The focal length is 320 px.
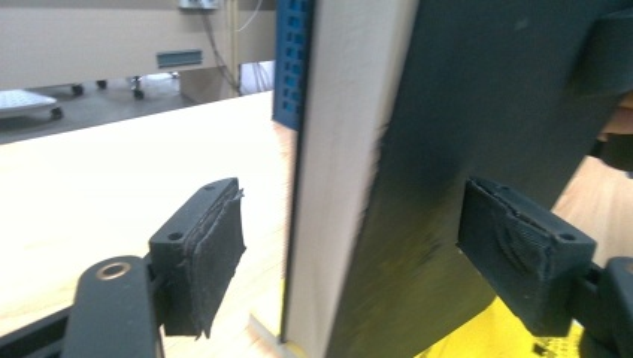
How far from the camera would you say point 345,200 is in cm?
9.5

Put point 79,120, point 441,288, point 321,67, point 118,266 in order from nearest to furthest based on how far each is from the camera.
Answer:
point 118,266
point 321,67
point 441,288
point 79,120

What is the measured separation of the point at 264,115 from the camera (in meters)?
0.486

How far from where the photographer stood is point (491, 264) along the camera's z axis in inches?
3.20

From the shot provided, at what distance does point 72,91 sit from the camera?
1840 mm

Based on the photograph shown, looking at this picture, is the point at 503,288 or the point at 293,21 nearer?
the point at 503,288

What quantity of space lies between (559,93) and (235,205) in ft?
0.402

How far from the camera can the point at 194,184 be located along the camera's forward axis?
0.322m

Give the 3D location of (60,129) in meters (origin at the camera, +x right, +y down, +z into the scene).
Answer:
(-1.180, -0.228, 1.482)

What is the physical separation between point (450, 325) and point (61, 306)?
240 mm

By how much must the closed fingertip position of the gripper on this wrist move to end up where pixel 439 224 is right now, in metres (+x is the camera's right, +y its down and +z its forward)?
(0.036, 0.011, 0.008)

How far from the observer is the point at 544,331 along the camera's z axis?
6.8 cm

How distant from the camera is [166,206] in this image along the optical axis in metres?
0.288

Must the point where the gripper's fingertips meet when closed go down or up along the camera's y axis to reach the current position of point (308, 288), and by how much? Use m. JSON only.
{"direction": "down", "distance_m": 0.036}

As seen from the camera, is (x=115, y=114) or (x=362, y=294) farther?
(x=115, y=114)

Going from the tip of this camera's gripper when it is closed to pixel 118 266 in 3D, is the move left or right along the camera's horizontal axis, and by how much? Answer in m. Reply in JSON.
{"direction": "left", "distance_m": 0.049}

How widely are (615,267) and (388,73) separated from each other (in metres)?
0.057

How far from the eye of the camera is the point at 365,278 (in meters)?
0.111

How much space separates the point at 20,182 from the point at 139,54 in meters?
1.243

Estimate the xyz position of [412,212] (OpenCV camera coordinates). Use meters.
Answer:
(0.032, 0.011, 0.105)

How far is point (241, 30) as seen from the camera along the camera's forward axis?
1595 mm

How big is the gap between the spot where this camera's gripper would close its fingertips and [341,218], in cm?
1.5

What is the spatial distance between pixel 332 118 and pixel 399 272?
0.221ft

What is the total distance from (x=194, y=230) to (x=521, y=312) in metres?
0.075

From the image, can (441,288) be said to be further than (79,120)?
No

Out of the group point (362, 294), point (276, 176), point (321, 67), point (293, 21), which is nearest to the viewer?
point (321, 67)

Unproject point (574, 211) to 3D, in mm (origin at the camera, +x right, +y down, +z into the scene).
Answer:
(297, 38, 368)
